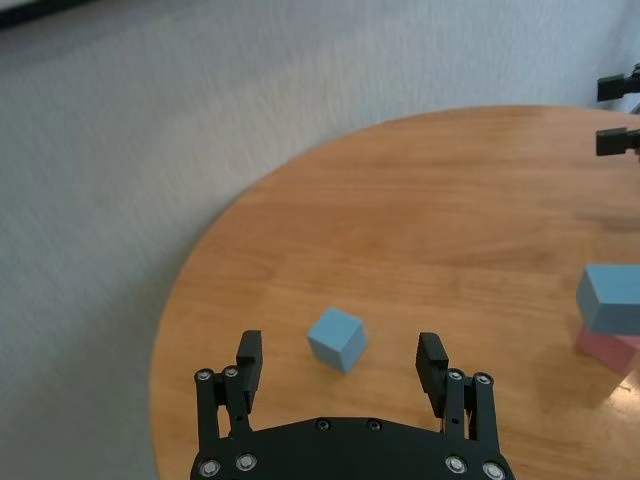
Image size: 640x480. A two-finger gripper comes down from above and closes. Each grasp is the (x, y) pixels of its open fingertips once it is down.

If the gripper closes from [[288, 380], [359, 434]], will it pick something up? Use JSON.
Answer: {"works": false, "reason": "misses"}

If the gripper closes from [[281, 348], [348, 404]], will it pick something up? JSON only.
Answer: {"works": false, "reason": "slips"}

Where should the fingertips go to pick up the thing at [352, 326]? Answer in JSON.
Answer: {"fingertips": [[308, 328], [378, 365]]}

